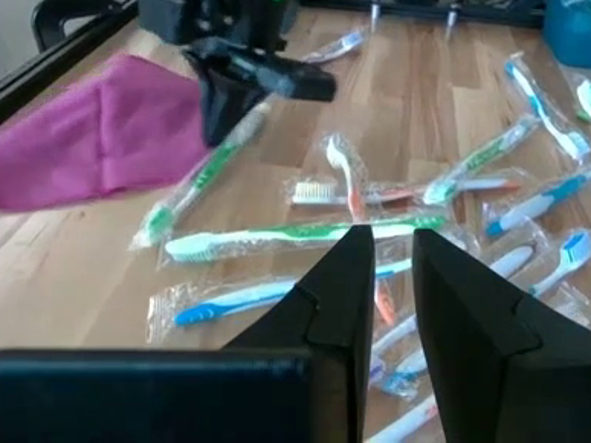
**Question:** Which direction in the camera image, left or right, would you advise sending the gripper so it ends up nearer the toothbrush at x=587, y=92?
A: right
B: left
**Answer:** A

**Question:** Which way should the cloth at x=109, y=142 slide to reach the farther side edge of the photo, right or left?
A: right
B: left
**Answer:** A

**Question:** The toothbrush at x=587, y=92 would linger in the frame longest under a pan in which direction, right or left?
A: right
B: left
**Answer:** A

